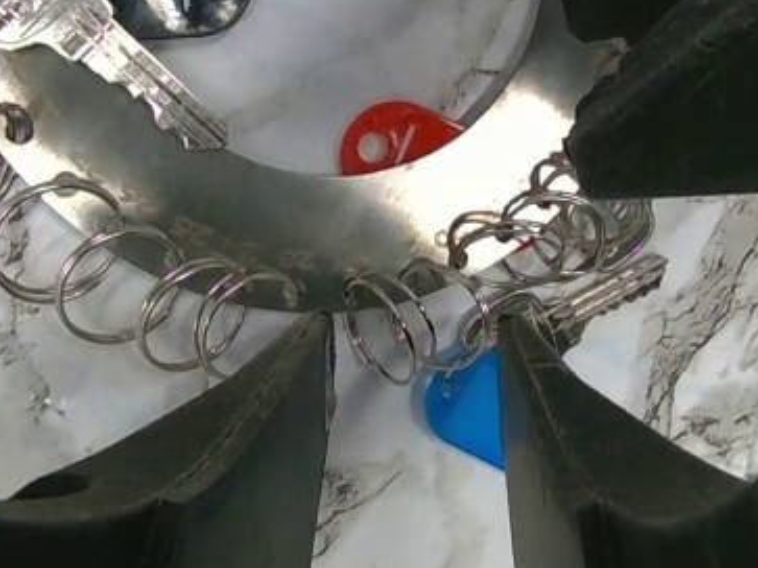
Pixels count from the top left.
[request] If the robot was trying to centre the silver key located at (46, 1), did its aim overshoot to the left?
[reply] No
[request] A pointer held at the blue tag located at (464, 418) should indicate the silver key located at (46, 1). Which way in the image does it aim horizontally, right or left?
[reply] Left
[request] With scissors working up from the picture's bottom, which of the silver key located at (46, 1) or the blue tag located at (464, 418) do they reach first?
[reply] The blue tag
